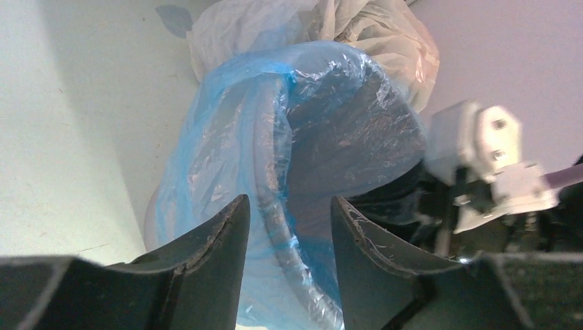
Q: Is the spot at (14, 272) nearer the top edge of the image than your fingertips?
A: no
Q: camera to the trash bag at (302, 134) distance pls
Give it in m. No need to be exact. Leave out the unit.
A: 0.30
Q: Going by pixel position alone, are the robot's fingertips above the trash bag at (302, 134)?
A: no
